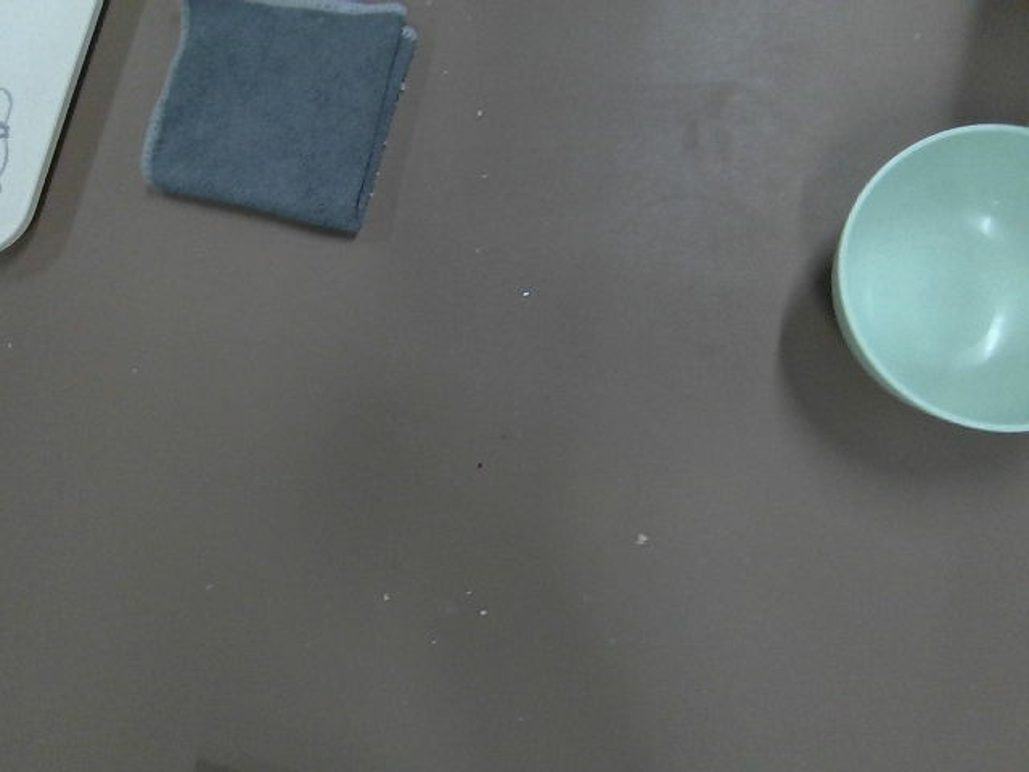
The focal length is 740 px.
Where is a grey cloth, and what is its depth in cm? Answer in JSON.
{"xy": [274, 113], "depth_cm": 39.9}
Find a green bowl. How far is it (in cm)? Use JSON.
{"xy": [930, 269], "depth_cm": 35.8}
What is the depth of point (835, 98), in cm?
38.3
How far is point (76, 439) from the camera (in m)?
0.401
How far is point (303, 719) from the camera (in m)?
0.377
